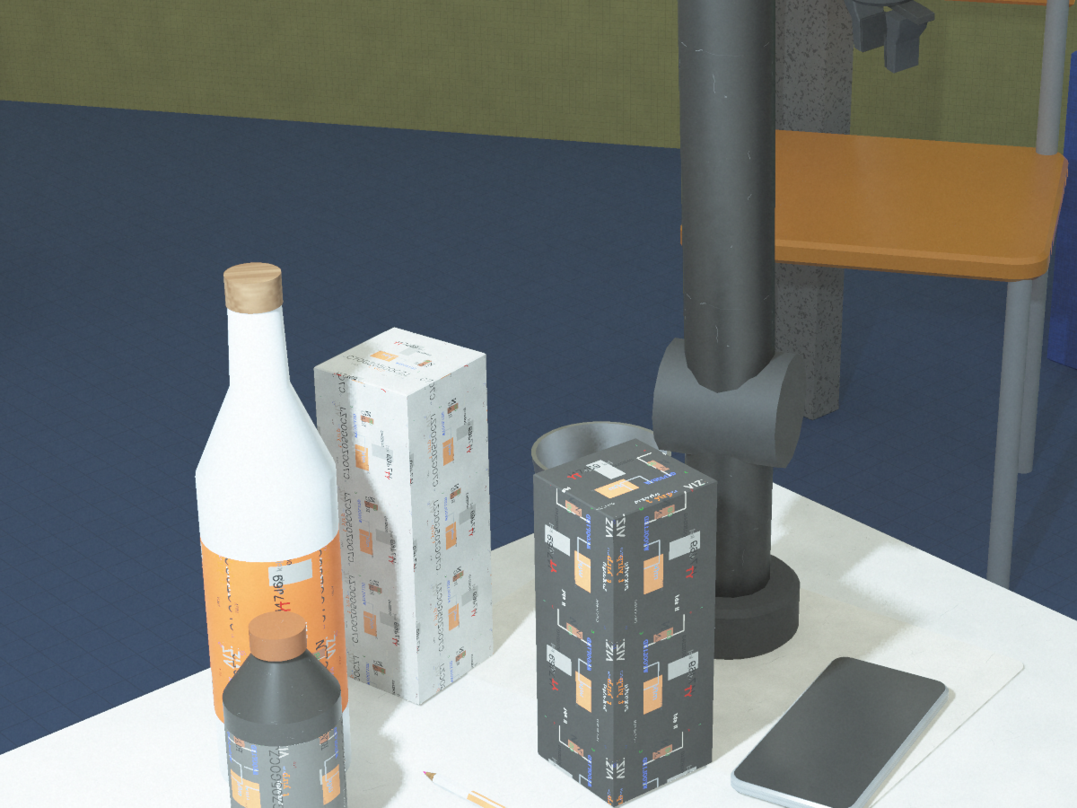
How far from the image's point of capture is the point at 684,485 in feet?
4.269

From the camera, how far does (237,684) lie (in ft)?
4.164

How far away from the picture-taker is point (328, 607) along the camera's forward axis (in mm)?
1327

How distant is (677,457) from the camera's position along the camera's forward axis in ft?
11.141

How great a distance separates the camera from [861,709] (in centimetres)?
141.6

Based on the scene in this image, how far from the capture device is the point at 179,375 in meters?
3.677

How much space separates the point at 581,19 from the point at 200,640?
196.6 centimetres

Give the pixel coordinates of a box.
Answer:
(410, 508)

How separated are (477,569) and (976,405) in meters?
2.192

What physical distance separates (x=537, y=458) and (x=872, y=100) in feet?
10.000

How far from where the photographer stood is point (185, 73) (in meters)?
4.825

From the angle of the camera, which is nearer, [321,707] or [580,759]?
[321,707]

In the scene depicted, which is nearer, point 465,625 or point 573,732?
point 573,732

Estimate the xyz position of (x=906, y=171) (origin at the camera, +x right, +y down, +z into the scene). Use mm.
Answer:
(470, -297, 3095)

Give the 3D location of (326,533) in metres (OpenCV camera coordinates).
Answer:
(-0.115, 0.070, 1.310)

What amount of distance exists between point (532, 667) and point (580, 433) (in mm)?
189

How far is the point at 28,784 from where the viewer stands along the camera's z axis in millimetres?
1375
